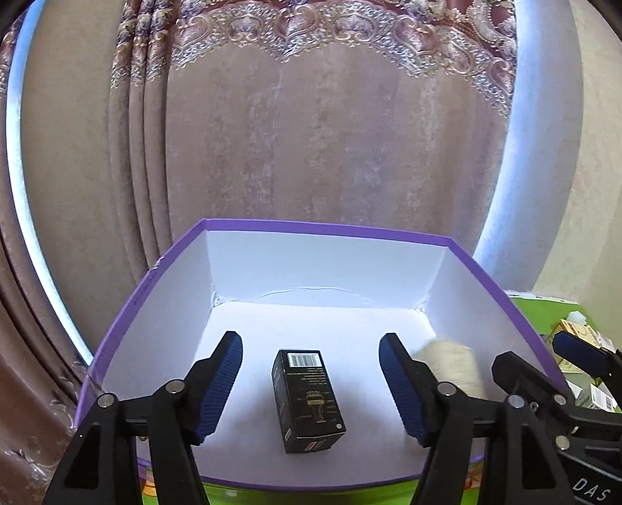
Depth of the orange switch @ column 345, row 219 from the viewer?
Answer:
not in this picture
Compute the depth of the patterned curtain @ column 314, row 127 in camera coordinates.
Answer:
495 mm
